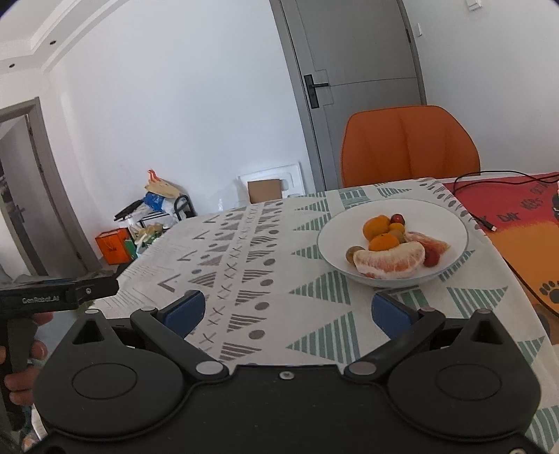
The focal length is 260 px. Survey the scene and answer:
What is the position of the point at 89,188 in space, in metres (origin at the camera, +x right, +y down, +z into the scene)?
(-1.988, -0.430, 2.054)

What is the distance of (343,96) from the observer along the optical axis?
1.500m

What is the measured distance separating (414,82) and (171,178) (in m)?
1.939

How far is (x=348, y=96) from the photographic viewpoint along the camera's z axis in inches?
59.03

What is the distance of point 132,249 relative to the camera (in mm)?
2033

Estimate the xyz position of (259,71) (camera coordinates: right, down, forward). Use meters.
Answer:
(-0.185, -1.059, 1.491)

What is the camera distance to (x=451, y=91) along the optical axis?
3.416 feet

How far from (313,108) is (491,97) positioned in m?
1.107

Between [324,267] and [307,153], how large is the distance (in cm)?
148.8

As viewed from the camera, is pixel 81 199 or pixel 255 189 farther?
pixel 81 199

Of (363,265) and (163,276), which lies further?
(163,276)

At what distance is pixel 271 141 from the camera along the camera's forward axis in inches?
67.51

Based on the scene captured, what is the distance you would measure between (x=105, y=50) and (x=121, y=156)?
103.5cm

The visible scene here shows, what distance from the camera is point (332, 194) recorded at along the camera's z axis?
1.909 ft

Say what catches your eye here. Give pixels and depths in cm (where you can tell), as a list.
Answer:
- loose tablecloth [245, 265]: 40.4 cm
- peeled pomelo wedge [388, 260]: 28.4 cm
- shallow plate [451, 224]: 31.3 cm
- black cable [489, 175]

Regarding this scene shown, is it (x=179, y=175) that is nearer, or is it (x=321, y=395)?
(x=321, y=395)

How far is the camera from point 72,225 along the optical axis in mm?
1995

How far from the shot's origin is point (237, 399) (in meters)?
0.046
